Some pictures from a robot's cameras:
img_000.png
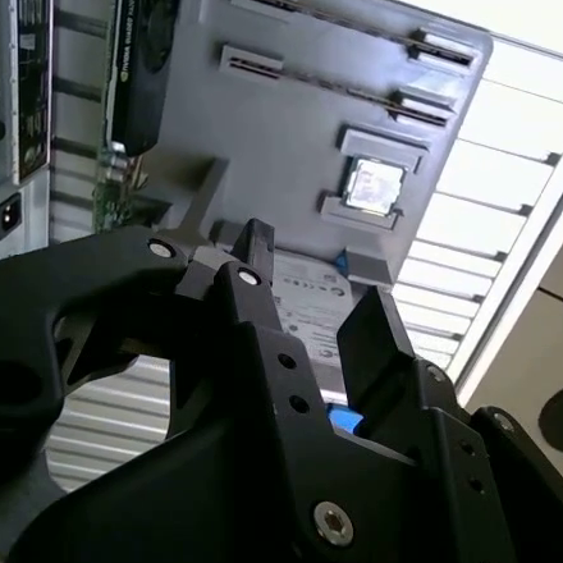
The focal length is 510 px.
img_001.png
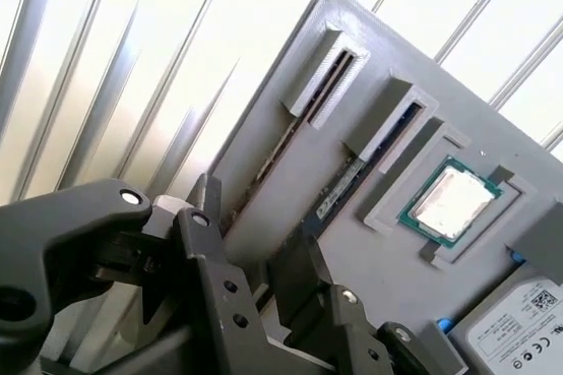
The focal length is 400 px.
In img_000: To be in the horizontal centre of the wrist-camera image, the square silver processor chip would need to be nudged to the left.
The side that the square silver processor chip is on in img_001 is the right.
